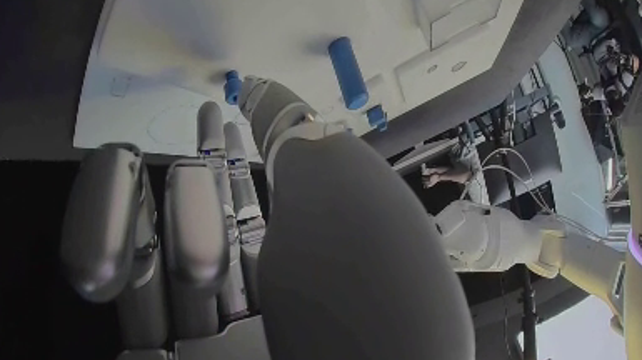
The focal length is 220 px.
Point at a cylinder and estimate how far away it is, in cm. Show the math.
Pixel: (352, 82)
Endpoints: (337, 39), (359, 107)
Span in the image = √((359 - 337)² + (107 - 39)²) = 71 px
Physical span ≈ 4.1 cm
Depth = focal length × physical span / span in the image = 220 × 4.1 / 71 = 12.7 cm
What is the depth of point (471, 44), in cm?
18.2
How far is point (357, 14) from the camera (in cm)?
13.1
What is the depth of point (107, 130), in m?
0.162
